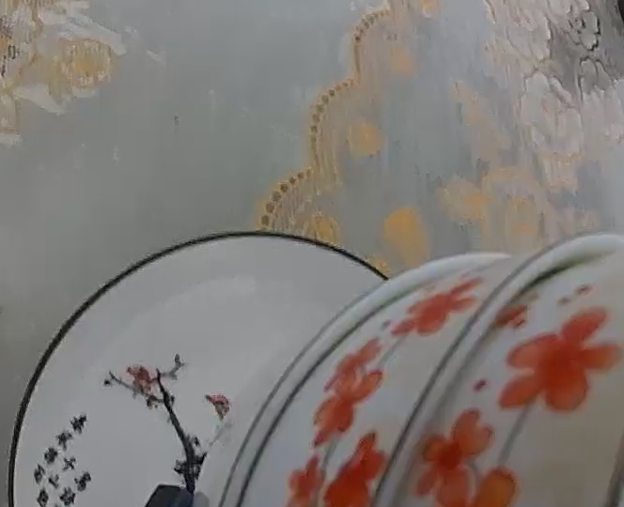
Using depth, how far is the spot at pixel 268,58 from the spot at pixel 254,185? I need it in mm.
67

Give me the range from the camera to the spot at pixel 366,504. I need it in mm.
66

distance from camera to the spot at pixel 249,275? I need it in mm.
207

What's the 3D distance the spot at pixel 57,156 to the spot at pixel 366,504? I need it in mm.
198

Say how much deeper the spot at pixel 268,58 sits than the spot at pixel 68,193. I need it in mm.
56

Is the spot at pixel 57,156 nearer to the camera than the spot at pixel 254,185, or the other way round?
spot at pixel 57,156

